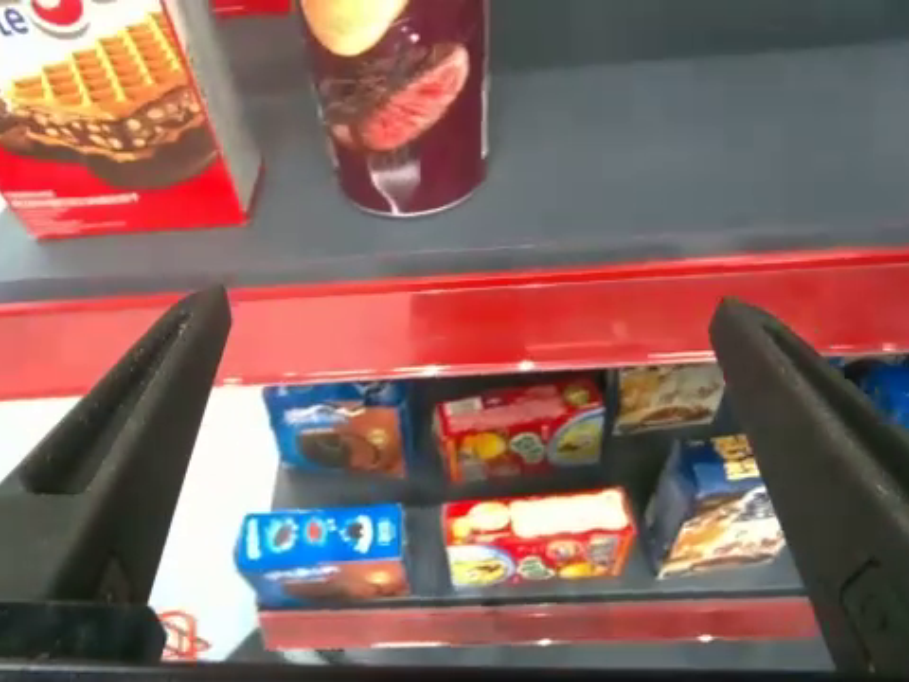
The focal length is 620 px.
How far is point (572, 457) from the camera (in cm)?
54.9
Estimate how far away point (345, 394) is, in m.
0.53
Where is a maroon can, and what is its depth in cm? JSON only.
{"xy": [396, 48], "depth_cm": 19.3}
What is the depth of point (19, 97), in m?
0.20
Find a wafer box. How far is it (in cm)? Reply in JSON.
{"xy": [89, 107], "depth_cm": 20.7}
